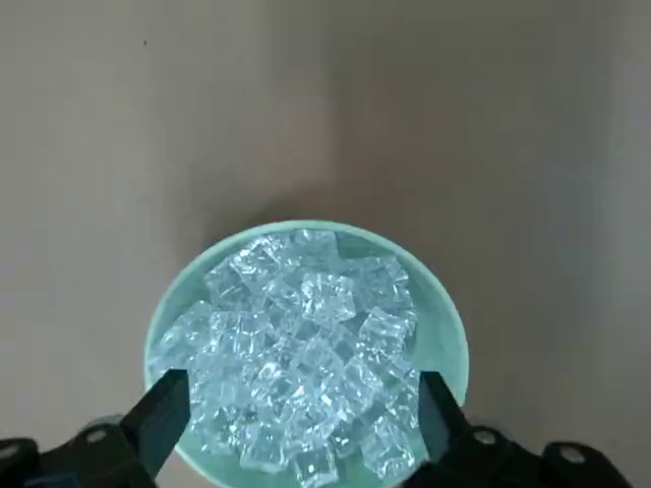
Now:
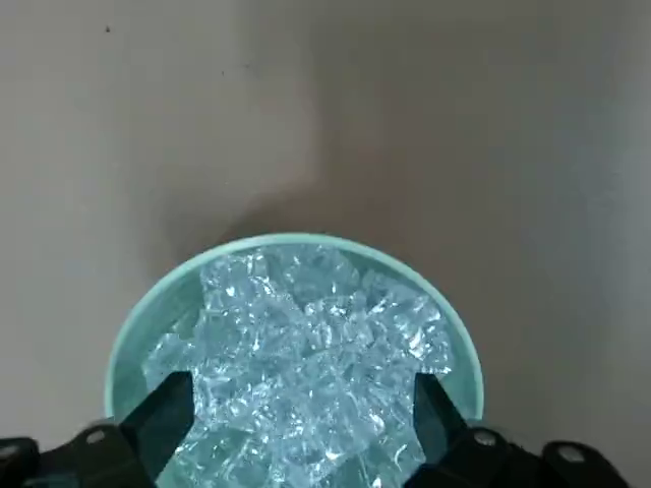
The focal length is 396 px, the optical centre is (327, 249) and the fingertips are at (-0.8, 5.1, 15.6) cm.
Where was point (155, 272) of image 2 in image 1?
[184, 259]
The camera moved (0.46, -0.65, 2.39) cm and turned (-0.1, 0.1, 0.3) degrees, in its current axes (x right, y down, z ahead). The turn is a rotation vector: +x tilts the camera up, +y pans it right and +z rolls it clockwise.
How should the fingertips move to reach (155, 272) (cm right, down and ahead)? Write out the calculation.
Same point in image 1: (184, 259)
Lens distortion: small
With the camera's turn undone = (184, 259) rotated by (0.1, -0.1, -0.3) degrees = (183, 259)
Parallax in x = 183 - 155 = 28 px
Pixels from centre = 183 - 327 = -144 px
Depth = (focal length * move right - pixels from centre * move ahead) / parallax = (396 * 0.46 - (-144) * 2.39) / 28 = (182.16 - (-344.16)) / 28 = 526.32 / 28 = 18.8 cm
Right of the camera = (x - centre x) * depth / focal length = (155 - 327) * 18.8 / 396 = -8.2 cm
Down from the camera = (y - centre y) * depth / focal length = (272 - 249) * 18.8 / 396 = 1.1 cm
Offset = (right, down, depth) - fingertips = (-8.2, 1.1, 18.8) - (-0.8, 5.1, 15.6) = (-7.4, -4.0, 3.2) cm
Between the fingers? no
